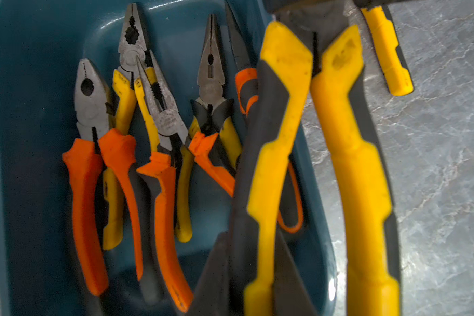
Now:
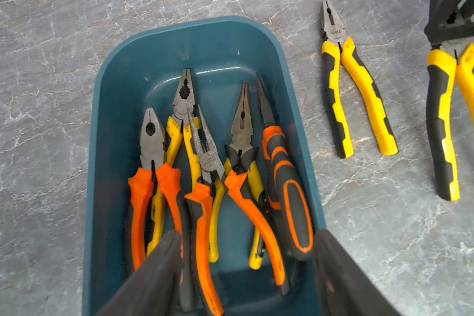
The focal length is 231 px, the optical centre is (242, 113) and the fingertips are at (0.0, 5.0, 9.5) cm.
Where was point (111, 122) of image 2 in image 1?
[36, 82]
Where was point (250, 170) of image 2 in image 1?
[224, 129]
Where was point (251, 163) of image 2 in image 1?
[224, 120]
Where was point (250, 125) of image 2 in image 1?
[221, 72]
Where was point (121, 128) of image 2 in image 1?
[51, 90]
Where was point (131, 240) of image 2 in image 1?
[73, 228]
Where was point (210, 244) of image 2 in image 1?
[179, 222]
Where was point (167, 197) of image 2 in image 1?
[115, 172]
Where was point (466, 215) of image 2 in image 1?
out of view
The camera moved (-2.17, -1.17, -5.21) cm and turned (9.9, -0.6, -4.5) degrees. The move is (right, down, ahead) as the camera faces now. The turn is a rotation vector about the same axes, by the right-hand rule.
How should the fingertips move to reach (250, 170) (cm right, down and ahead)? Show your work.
In image 1: (224, 129)
Lens distortion: small
Without the rotation = (224, 129) rotated by (-9.9, 0.6, 4.5) degrees = (223, 169)
Disparity in x = 223 - 250 = -27 px
Pixels from centre = 223 - 242 = -19 px
Depth = (focal length × move right - pixels from centre × move ahead) / disparity = (231 × (-2.17) - (-19) × (-5.21)) / (-27) = (-501.27 - 98.99) / (-27) = -600.26 / (-27) = 22.2 cm
Right of the camera ≈ 0.8 cm
Down from the camera ≈ 5.1 cm
Offset = (right, down, depth) - fingertips = (0.8, 5.1, 22.2) - (0.0, 5.0, 9.5) = (0.8, 0.1, 12.7) cm
If I closed now, would that point be between the fingertips? no
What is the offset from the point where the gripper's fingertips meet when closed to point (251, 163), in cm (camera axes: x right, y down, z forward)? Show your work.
In image 1: (224, 120)
Lens distortion: small
Without the rotation = (224, 120) rotated by (-9.9, 0.6, 4.5) degrees = (224, 159)
Disparity in x = 224 - 251 = -27 px
Pixels from centre = 224 - 242 = -18 px
Depth = (focal length × move right - pixels from centre × move ahead) / disparity = (231 × (-2.17) - (-18) × (-5.21)) / (-27) = (-501.27 - 93.78) / (-27) = -595.05 / (-27) = 22.0 cm
Right of the camera ≈ 0.8 cm
Down from the camera ≈ 4.5 cm
Offset = (right, down, depth) - fingertips = (0.8, 4.5, 22.0) - (0.0, 5.0, 9.5) = (0.8, -0.5, 12.5) cm
If I closed now, would that point be between the fingertips? no
